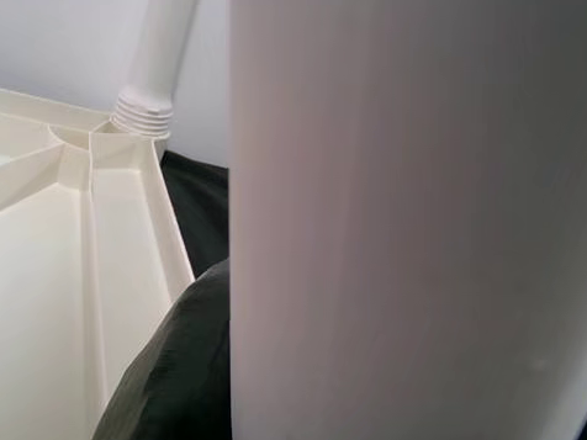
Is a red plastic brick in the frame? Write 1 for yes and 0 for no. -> 0
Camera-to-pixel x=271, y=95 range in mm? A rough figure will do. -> 56 mm
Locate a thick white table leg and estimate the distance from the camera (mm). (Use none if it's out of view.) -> x=405, y=210, 51 mm
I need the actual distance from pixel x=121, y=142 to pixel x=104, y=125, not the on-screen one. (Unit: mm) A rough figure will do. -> 21 mm
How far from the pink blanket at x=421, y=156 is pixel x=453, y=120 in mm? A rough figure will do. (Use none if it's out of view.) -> none
